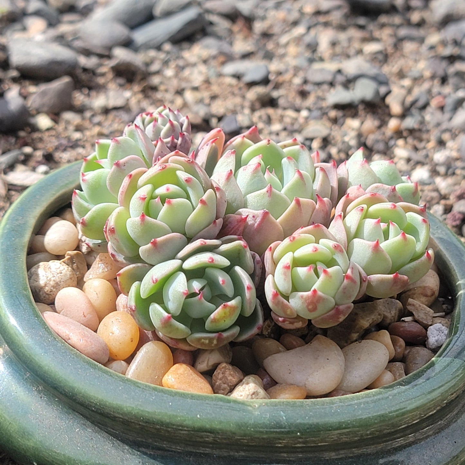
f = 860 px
<question>Could you tell me the width of the echeveria rosette at pixel 267,185?
1) 0.018 meters 2) 0.048 meters 3) 0.030 meters</question>
<answer>2</answer>
<question>Determine the length of the cluster of succulents at pixel 245,229.
1) 0.110 meters 2) 0.216 meters</question>
<answer>1</answer>
<question>Give the depth of the orange pebble at pixel 186,379 relative to the camera.
1) 0.263 meters 2) 0.463 meters 3) 0.149 meters 4) 0.085 meters</question>
<answer>1</answer>
<question>Q: distance between the orange pebble at pixel 186,379 and the echeveria rosette at pixel 267,185?
1) 0.046 meters 2) 0.066 meters</question>
<answer>2</answer>
